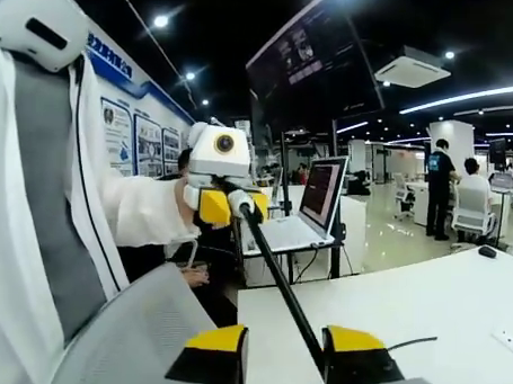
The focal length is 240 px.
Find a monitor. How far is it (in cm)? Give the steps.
Position in the image: (319, 202)
Edges: (313, 225), (331, 158)
Size in the image = sqrt((331 - 313)^2 + (225 - 158)^2) = 69 px
Physical size ≈ 23.4 cm
Distance from the camera = focal length * physical size / size in the image = 240 * 23.4 / 69 = 81.4 cm
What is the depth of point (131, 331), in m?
0.240
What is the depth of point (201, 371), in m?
0.068
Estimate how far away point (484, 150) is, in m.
4.660
